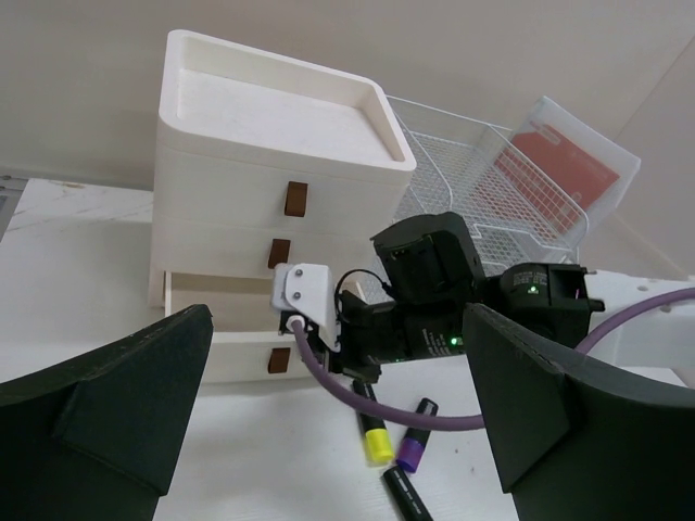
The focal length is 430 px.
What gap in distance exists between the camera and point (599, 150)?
2.120ft

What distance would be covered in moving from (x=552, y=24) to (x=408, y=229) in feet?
1.994

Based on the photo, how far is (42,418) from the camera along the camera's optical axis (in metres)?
0.070

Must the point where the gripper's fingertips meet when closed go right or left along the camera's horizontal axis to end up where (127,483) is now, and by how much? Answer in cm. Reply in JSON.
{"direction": "left", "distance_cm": 4.5}

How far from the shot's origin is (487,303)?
0.325m

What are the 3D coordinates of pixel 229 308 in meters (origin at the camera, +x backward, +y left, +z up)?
(-0.565, 0.161, -0.056)

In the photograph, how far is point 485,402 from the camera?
0.415 ft

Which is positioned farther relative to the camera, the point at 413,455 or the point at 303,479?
the point at 413,455

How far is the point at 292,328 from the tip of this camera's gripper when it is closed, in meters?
0.179

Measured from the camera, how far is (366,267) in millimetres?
582

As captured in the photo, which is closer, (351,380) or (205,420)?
(205,420)

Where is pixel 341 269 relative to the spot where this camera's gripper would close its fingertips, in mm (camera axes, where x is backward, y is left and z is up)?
(-424, 6, 12)

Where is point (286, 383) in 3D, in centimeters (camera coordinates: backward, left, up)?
(-51.5, 7.8, -14.2)

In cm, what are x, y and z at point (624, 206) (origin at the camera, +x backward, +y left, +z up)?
(-90.8, -59.2, 12.9)

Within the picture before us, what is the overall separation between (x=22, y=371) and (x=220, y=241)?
23.6cm

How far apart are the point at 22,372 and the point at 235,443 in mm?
225

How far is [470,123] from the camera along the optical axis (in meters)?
0.751

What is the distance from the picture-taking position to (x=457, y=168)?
2.644ft

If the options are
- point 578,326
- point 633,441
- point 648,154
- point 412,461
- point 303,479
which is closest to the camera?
point 633,441

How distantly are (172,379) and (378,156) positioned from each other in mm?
411

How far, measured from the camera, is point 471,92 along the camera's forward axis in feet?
2.494

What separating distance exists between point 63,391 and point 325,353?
0.983 feet

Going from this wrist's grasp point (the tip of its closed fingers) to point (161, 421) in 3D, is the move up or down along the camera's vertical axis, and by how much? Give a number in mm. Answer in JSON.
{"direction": "down", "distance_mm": 25}

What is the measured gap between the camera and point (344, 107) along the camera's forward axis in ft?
1.878

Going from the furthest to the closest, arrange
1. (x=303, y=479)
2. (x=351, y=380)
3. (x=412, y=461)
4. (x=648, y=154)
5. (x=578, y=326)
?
(x=648, y=154) → (x=351, y=380) → (x=412, y=461) → (x=303, y=479) → (x=578, y=326)

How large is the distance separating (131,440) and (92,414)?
18 millimetres

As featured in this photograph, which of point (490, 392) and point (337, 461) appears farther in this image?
point (337, 461)
